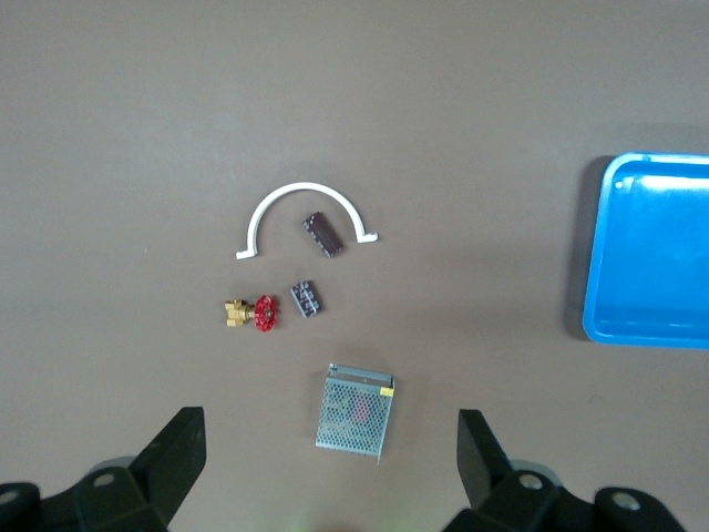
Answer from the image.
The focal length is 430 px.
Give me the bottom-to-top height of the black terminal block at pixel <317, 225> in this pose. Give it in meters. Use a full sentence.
The black terminal block at pixel <317, 225> stands 0.028 metres high.
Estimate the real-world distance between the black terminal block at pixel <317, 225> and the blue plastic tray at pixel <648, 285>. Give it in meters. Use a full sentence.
Taking depth into account, the black terminal block at pixel <317, 225> and the blue plastic tray at pixel <648, 285> are 0.483 metres apart.
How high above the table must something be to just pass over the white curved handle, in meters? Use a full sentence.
Measured up from the table, the highest point of the white curved handle is at 0.026 metres.
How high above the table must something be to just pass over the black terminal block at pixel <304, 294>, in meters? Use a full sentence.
The top of the black terminal block at pixel <304, 294> is 0.026 metres above the table.
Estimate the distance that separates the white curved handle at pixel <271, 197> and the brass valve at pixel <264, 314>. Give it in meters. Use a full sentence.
The actual distance between the white curved handle at pixel <271, 197> and the brass valve at pixel <264, 314> is close to 0.162 metres.
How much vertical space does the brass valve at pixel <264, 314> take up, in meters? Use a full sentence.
The brass valve at pixel <264, 314> rises 0.045 metres from the table.
